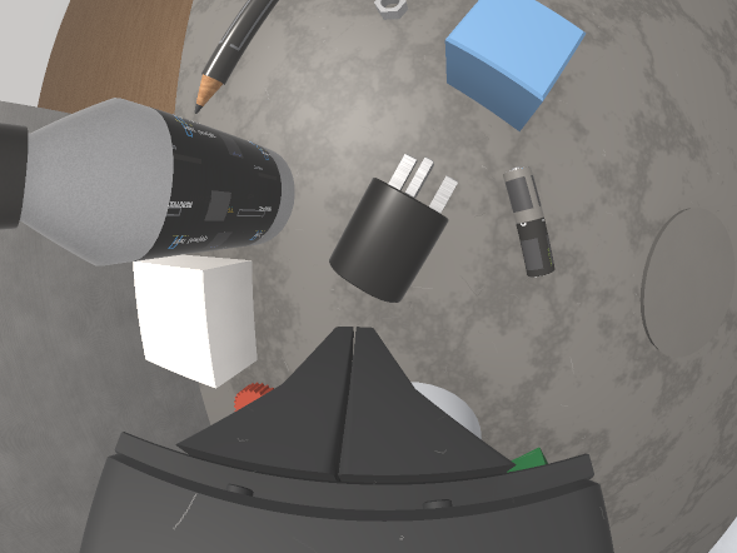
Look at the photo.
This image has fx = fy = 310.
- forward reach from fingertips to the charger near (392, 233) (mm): 45
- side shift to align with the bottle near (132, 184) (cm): left by 6.3
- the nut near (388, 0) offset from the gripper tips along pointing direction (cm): 14.3
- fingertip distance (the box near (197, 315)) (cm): 9.8
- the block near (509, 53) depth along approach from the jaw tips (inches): 2.6
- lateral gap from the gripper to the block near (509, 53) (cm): right by 5.6
